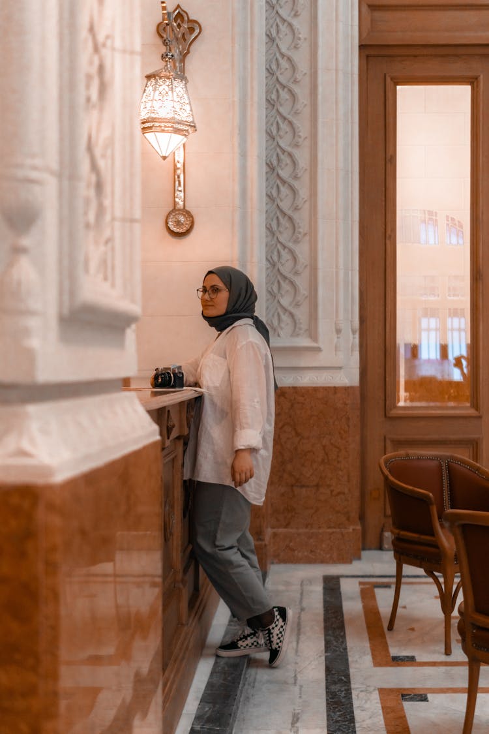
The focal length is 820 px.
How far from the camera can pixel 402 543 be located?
3.87 m

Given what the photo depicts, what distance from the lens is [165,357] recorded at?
4543 millimetres

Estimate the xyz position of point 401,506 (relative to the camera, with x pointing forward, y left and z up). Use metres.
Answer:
(3.87, -0.74, -0.66)

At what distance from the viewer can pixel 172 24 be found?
14.0ft

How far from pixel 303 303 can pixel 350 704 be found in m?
2.82

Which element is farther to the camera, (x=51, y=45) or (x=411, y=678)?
(x=411, y=678)

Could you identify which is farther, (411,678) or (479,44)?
(479,44)

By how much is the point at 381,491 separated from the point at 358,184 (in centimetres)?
212

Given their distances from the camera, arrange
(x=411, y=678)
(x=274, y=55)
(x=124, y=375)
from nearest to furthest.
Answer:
(x=124, y=375) < (x=411, y=678) < (x=274, y=55)

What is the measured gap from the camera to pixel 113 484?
89 centimetres

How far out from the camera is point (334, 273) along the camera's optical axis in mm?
5355

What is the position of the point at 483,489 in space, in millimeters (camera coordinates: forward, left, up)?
(3932, -1148, -586)

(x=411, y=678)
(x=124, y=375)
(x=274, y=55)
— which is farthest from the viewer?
(x=274, y=55)

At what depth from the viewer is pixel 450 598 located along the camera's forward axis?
3.66 m

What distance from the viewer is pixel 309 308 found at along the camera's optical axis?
538cm

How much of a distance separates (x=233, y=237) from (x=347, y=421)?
1473mm

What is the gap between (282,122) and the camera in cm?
535

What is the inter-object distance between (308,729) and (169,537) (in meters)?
0.84

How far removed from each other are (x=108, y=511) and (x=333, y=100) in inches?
194

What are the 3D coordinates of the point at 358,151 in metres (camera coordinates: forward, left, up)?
(5.56, -0.77, 1.47)

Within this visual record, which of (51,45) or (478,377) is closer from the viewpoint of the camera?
(51,45)

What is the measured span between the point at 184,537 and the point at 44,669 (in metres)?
2.82

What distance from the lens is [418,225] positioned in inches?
225
